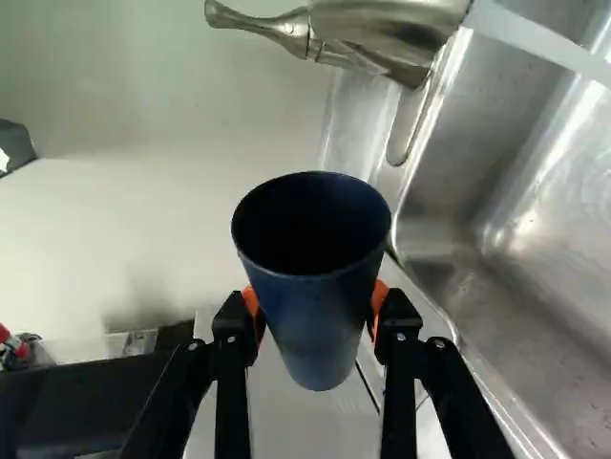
range delta pixel (79, 395) minus pixel (155, 393) - 25 centimetres
pixel (199, 262) z-depth - 50 centimetres
estimated depth of pixel (56, 130) - 31 centimetres
